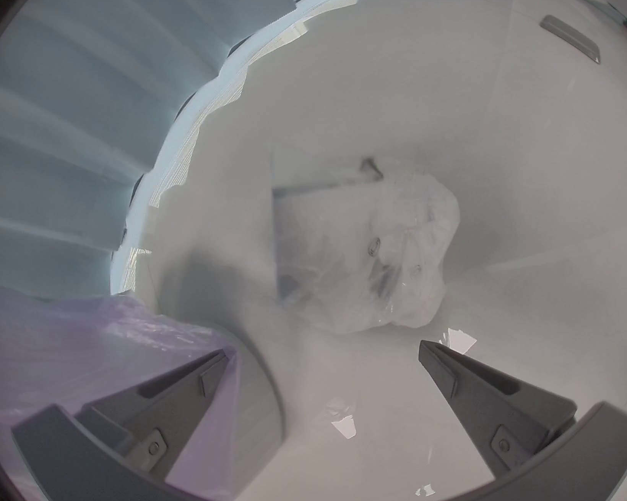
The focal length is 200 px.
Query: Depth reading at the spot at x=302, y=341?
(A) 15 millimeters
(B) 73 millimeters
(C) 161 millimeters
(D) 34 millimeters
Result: C
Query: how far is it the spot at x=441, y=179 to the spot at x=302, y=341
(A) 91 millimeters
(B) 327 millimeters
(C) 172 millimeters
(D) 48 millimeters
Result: C
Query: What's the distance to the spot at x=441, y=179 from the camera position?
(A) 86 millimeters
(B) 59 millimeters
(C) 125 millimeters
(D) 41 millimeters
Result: C
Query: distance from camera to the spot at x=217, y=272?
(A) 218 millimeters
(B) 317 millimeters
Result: A
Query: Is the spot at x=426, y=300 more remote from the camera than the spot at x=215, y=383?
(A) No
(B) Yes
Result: B
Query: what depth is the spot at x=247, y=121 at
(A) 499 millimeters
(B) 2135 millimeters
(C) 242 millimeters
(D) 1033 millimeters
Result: C
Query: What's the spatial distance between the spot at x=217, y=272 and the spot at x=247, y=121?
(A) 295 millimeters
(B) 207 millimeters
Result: B
